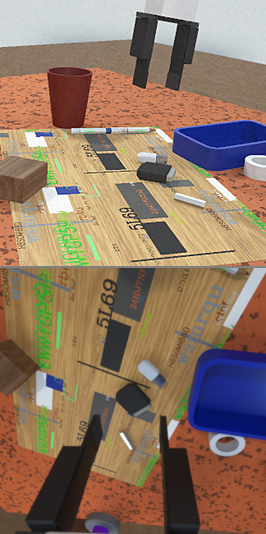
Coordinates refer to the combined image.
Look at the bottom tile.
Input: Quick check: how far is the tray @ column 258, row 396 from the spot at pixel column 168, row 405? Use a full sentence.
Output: The distance from the tray @ column 258, row 396 to the spot at pixel column 168, row 405 is 4.6 inches.
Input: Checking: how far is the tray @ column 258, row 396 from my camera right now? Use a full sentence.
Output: The tray @ column 258, row 396 appears at a camera distance of 9.3 inches.
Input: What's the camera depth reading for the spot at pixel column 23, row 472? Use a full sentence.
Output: Seen from the camera, the spot at pixel column 23, row 472 lies at a depth of 18.4 inches.
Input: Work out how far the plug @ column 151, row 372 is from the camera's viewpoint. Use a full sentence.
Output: The image puts the plug @ column 151, row 372 at a depth of 9.5 inches.
